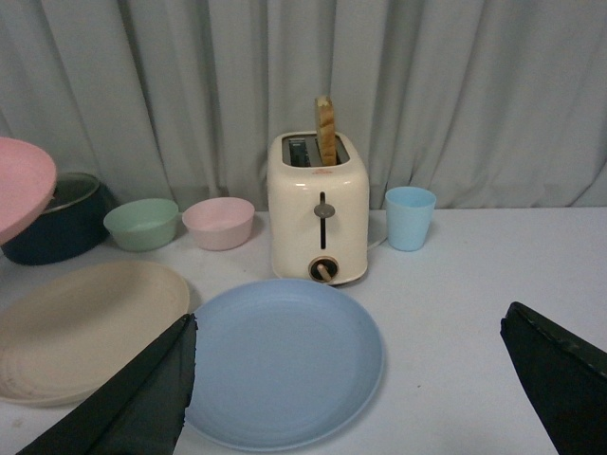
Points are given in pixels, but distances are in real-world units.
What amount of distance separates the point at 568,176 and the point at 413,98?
33.5 centimetres

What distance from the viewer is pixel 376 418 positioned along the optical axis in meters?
0.356

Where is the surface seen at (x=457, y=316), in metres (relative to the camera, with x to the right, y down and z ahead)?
(0.194, 0.106, 0.474)

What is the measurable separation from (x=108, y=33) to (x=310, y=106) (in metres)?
0.307

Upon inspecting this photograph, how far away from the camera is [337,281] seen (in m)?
0.506

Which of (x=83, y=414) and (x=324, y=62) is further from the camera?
(x=324, y=62)

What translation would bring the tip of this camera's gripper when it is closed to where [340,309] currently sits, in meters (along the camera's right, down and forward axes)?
(0.036, 0.072, 0.363)

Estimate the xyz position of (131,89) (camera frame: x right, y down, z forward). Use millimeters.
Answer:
(-266, -220, 577)

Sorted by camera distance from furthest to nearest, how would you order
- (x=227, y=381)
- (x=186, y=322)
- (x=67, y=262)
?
1. (x=67, y=262)
2. (x=227, y=381)
3. (x=186, y=322)

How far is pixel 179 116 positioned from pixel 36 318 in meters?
0.356

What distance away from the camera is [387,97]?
596mm

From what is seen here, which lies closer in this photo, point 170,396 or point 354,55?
point 170,396

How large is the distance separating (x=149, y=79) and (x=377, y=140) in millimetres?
376

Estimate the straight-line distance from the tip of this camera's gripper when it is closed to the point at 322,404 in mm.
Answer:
302

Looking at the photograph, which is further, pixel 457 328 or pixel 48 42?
pixel 48 42

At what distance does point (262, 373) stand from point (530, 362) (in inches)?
13.63

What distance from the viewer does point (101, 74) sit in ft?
1.833

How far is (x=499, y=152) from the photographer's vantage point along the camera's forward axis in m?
0.634

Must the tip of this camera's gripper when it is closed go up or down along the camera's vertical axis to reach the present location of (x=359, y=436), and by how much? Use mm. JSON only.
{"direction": "down", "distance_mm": 163}

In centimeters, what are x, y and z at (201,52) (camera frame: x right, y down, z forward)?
(-15.1, -26.6, 55.5)

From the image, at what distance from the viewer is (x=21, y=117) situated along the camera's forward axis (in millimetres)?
605

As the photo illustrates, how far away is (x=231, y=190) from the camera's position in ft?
2.227

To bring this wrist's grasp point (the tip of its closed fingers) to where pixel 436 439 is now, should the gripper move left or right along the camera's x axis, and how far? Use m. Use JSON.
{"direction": "right", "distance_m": 0.112}

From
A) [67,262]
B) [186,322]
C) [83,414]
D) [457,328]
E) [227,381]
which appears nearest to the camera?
[83,414]

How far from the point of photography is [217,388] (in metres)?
0.383

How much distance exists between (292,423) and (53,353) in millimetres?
288

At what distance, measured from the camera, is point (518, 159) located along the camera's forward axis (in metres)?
0.649
